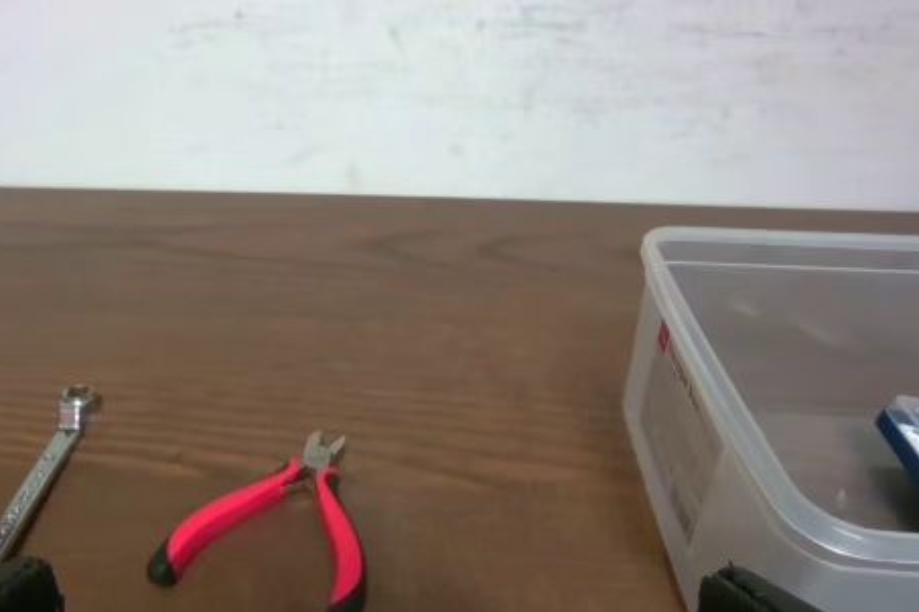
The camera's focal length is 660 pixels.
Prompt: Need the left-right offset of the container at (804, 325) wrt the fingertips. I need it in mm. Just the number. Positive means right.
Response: 208

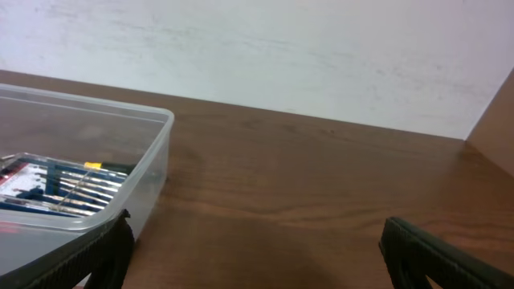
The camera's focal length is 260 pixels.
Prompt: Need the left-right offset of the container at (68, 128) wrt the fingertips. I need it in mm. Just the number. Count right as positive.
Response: -236

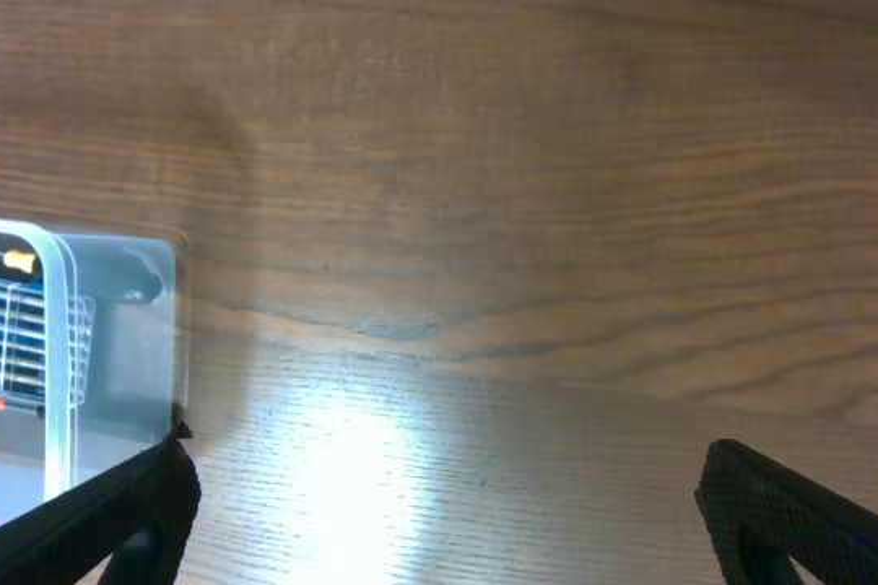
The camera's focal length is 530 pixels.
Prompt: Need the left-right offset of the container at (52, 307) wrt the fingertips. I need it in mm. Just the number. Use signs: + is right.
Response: -167

